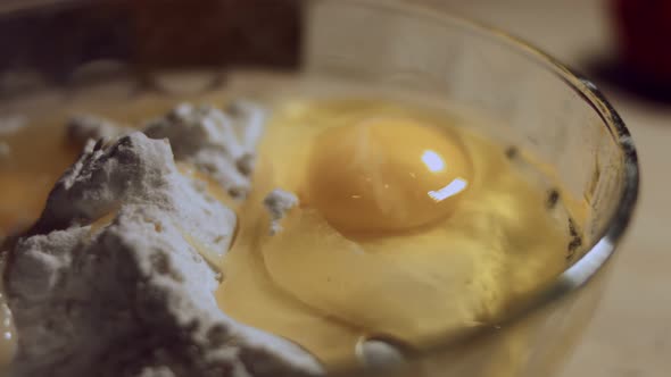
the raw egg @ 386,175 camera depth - 257 millimetres
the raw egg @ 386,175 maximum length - 39 millimetres
